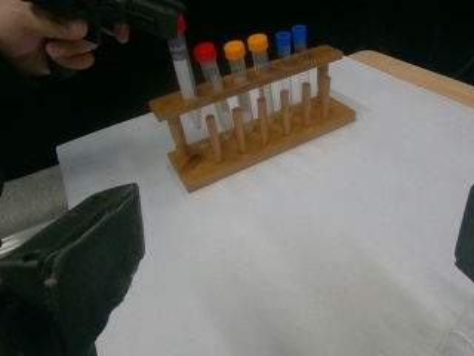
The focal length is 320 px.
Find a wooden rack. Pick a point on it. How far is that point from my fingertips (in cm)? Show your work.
Where the fingertips would meet: pixel (291, 196), depth ≈ 11.2 cm
Wooden rack: pixel (206, 159), depth ≈ 37.3 cm
Forward = object depth - fingertip depth = 37.3 - 11.2 = 26.1 cm
Right of the fingertips ≈ -7.8 cm
Down from the fingertips ≈ -2.8 cm
Distance = sqrt(forward^2 + right^2 + down^2) = sqrt(26.1^2 + (-7.8)^2 + (-2.8)^2) = 27.4 cm
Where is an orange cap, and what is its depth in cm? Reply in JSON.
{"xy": [234, 46], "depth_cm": 33.3}
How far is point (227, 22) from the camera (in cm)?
113.0
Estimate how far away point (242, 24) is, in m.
1.160
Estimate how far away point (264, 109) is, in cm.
35.7
